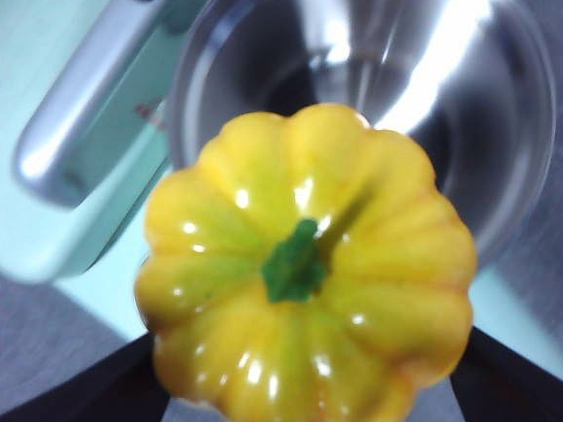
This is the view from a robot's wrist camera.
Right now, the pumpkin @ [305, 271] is 39 mm from the gripper tips.
